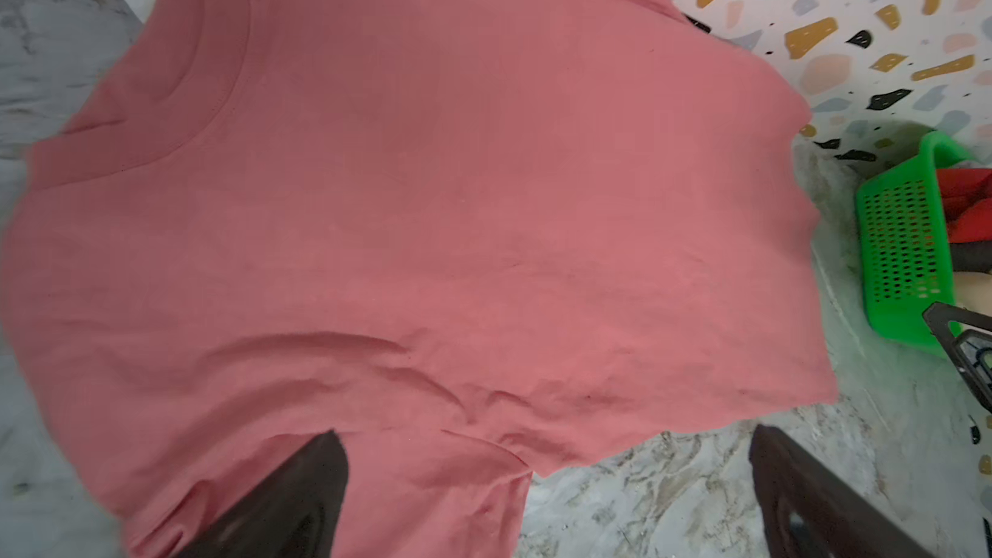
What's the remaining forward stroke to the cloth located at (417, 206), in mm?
182 millimeters.
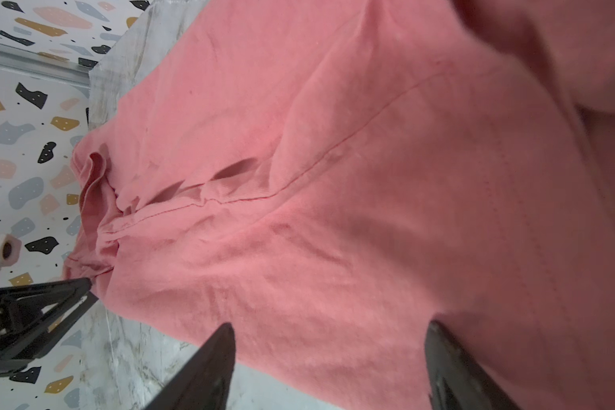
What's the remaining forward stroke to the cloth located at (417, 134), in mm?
32 millimeters.
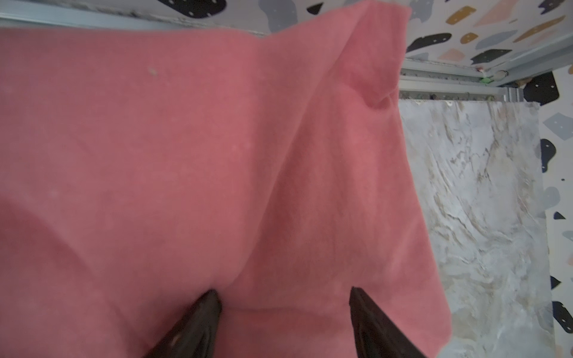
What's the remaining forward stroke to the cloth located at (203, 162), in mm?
19 millimeters.
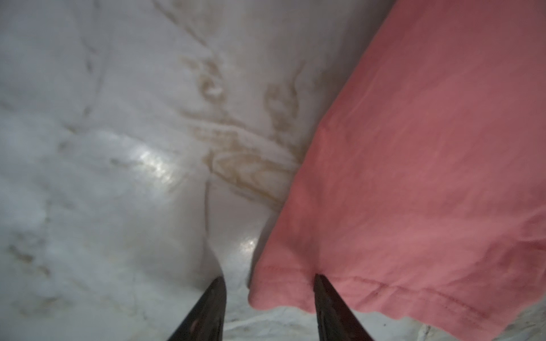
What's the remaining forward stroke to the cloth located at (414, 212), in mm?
11 millimeters.
